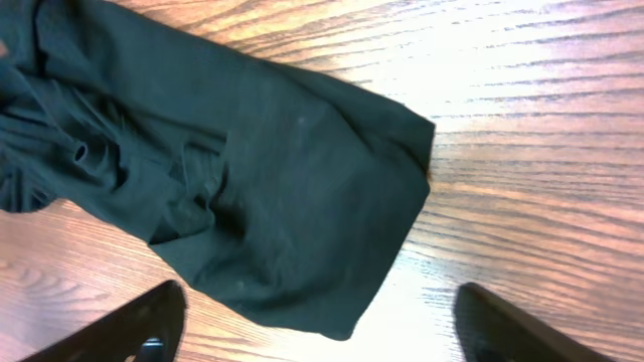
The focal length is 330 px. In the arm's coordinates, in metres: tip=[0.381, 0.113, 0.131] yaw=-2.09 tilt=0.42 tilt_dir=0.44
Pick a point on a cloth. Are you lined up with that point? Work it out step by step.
Cloth: pixel (245, 160)
Spot straight below the gripper: (389, 194)
Error right in the image: about -0.110 m
Error up in the image: about 0.019 m
Image right, in the arm's axes = (cos(yaw), sin(yaw)) = (cos(-2.09), sin(-2.09)) = (-0.496, -0.868)
Image up, in the arm's axes = (-sin(yaw), cos(yaw)) = (0.868, -0.496)
Move = error right * image right + error up * image up = -0.110 * (-0.496, -0.868) + 0.019 * (0.868, -0.496) = (0.071, 0.086) m
Target = tip + move = (0.381, 0.113) + (0.071, 0.086) = (0.452, 0.199) m
Distance to move = sqrt(0.071^2 + 0.086^2) = 0.112 m
Lined up (within 0.02 m)? 0.112 >= 0.02, so no
